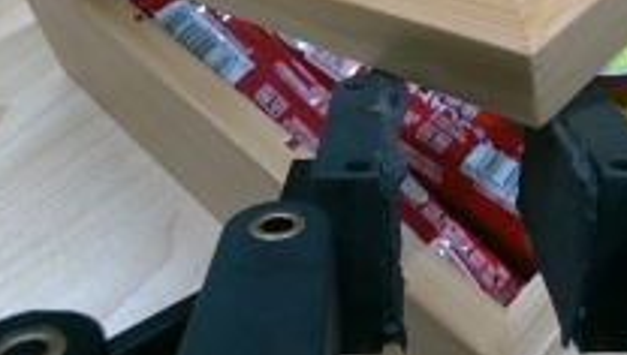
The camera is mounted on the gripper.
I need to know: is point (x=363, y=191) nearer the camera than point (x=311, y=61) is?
Yes.
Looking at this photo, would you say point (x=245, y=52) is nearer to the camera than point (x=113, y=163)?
Yes.
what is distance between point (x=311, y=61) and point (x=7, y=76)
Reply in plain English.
Roughly 161 millimetres.
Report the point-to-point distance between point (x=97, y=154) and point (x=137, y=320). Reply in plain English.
I get 74 millimetres.
